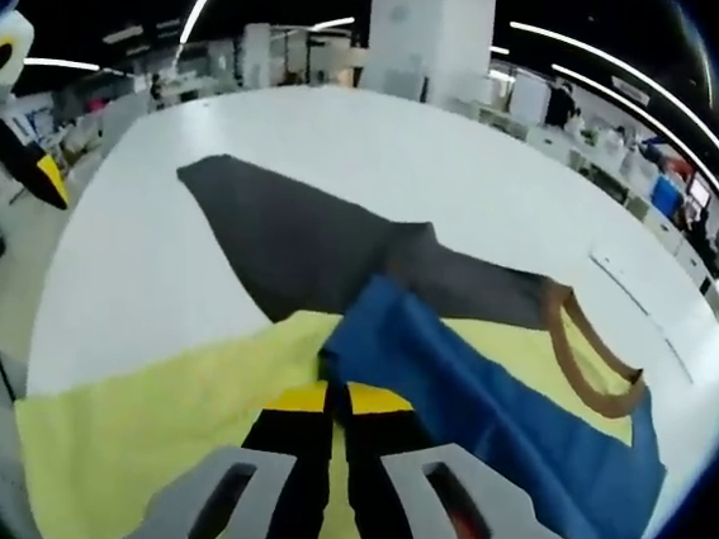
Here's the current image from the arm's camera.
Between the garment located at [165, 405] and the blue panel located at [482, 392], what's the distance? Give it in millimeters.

164

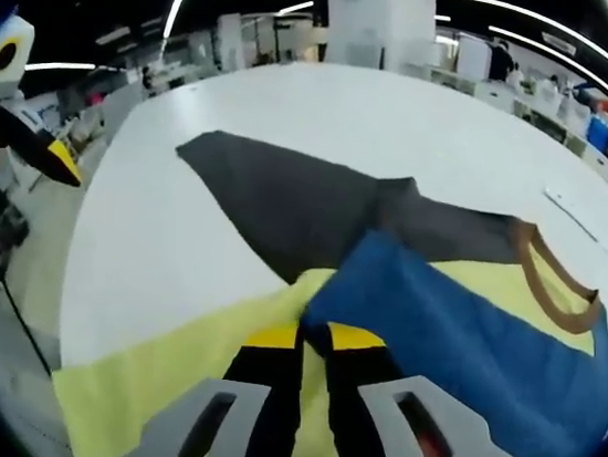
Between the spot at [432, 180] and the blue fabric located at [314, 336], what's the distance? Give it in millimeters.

204

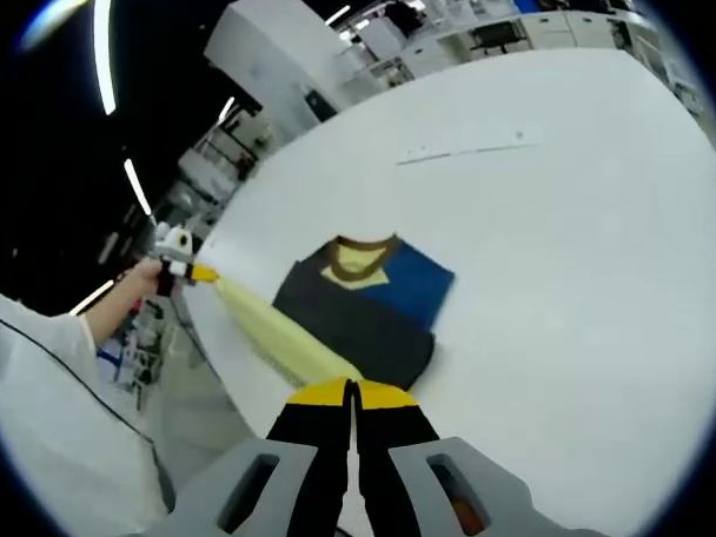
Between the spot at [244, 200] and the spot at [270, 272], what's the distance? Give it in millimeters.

1021

